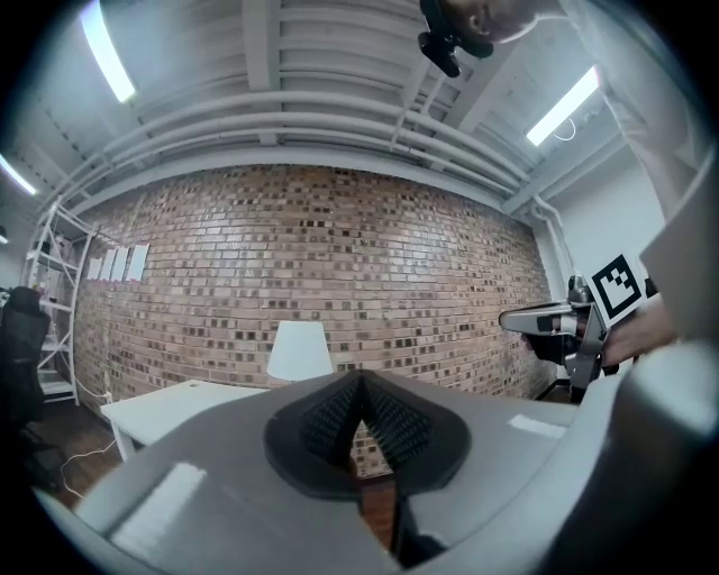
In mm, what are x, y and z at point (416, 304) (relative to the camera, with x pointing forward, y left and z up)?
(1090, -385, -121)

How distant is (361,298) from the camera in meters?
1.022

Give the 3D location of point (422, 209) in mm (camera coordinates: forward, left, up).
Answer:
(1324, -552, 664)

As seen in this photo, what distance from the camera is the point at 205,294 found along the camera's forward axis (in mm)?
818

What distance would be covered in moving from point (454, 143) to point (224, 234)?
2112 mm

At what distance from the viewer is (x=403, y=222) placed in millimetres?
1238

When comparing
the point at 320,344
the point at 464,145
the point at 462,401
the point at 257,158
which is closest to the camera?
the point at 462,401

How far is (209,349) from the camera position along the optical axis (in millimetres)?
754

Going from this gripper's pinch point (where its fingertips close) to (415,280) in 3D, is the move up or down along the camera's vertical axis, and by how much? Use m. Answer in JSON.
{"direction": "up", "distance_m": 0.099}

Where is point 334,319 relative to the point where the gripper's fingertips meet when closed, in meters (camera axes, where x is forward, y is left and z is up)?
(0.847, 0.147, -0.135)

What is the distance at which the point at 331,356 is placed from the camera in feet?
2.967

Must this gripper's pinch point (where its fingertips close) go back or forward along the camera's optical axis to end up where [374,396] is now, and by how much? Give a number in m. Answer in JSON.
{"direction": "back", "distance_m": 0.020}

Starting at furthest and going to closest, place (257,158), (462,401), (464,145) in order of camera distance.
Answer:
(464,145) → (257,158) → (462,401)

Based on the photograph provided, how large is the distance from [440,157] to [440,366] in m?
1.860

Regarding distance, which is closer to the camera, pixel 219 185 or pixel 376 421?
pixel 376 421

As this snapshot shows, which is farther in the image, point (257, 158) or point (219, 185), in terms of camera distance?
point (257, 158)

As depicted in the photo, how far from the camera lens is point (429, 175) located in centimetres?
147.5

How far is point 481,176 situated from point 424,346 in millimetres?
1808

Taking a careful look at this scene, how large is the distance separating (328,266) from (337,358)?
548mm

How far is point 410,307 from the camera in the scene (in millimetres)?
1078

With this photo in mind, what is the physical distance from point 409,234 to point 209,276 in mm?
1400

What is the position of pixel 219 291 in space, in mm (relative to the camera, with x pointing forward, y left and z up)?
(845, 827, -27)

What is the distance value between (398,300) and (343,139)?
5.411 ft

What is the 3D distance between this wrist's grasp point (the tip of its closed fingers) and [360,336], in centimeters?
88.7

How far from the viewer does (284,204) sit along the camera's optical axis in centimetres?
106.6

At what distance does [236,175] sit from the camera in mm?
1046

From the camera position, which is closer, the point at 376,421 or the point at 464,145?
the point at 376,421
